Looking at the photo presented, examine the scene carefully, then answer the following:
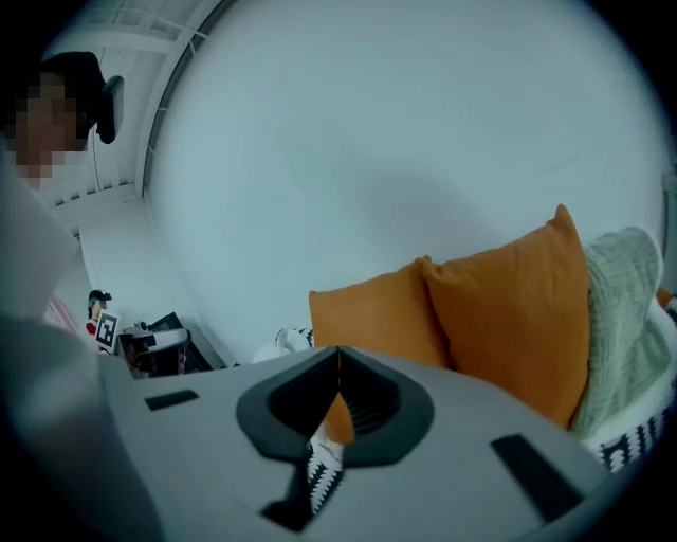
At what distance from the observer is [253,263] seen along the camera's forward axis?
63.4cm

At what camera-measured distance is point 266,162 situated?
446 mm

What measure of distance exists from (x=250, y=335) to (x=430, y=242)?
1.060 m

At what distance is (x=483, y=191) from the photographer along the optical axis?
258 mm

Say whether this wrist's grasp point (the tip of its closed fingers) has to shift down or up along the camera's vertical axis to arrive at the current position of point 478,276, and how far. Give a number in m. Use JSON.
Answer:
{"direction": "up", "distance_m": 0.034}

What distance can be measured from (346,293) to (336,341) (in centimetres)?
13.1

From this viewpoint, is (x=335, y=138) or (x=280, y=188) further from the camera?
(x=280, y=188)

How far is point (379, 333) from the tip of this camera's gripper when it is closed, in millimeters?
277

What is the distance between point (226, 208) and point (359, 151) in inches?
23.77

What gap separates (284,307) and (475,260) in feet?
2.183

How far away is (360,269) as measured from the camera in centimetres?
44.5

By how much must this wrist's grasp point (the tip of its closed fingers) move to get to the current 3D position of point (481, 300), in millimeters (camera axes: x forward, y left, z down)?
(100, -232, 2)

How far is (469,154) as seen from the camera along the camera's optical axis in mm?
244

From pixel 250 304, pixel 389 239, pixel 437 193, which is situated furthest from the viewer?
pixel 250 304

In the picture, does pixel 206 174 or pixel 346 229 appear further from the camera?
pixel 206 174

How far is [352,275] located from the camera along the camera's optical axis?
0.461 m

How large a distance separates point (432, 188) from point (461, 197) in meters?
0.068

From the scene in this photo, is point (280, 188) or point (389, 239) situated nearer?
point (389, 239)

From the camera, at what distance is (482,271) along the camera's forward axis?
22.0 centimetres

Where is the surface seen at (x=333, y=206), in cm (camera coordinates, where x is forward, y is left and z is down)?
(41.3, 2.1, -15.7)

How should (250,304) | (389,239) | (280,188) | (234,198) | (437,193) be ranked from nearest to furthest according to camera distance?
1. (437,193)
2. (389,239)
3. (280,188)
4. (234,198)
5. (250,304)

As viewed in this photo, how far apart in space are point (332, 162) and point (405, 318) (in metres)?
0.414

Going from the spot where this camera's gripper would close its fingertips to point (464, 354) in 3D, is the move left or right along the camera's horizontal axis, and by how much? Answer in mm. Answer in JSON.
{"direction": "right", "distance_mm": 219}

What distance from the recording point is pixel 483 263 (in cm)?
22.8

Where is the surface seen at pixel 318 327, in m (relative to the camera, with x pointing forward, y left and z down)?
(0.450, 0.066, 0.181)

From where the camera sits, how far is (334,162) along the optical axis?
0.369 meters

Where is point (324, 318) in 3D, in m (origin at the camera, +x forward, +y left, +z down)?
(0.448, 0.050, 0.151)
